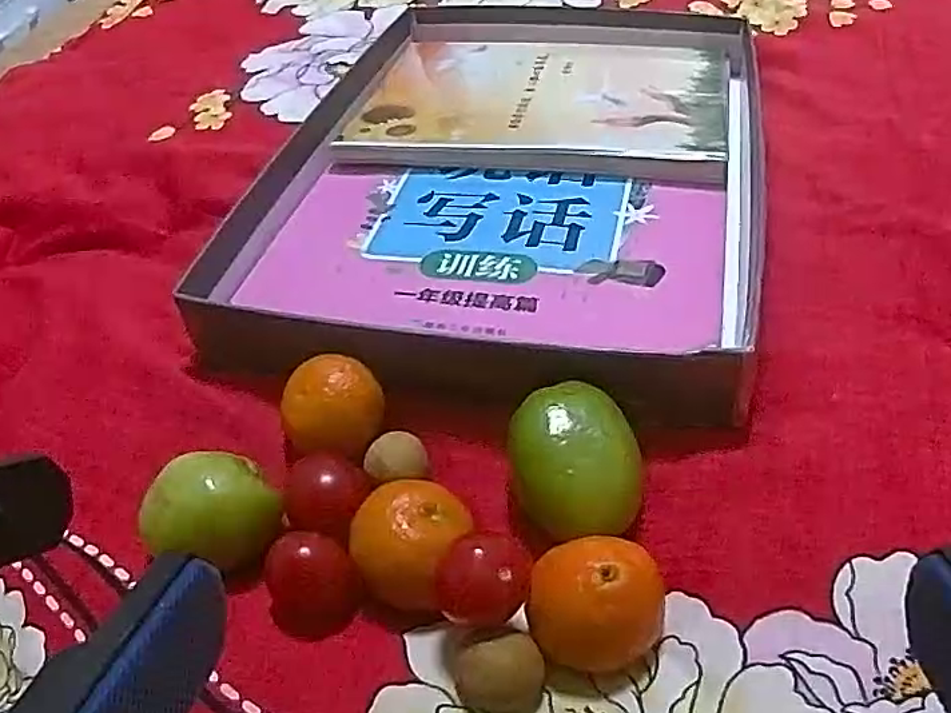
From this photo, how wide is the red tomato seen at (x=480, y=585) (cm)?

Width-wise, the red tomato seen at (x=480, y=585) comes in at 2.7 centimeters.

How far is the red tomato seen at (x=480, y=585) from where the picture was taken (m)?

From the viewpoint of this photo, the red tomato seen at (x=480, y=585) is 0.218 meters away.

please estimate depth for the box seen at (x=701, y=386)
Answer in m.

Looking through the camera, the box seen at (x=701, y=386) is about 0.277 meters away.

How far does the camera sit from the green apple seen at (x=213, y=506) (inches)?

The depth of the green apple seen at (x=213, y=506) is 9.7 inches.

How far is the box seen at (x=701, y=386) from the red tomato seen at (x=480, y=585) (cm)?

Straight-line distance, the box seen at (x=701, y=386) to the red tomato seen at (x=480, y=585): 10.4 centimeters.

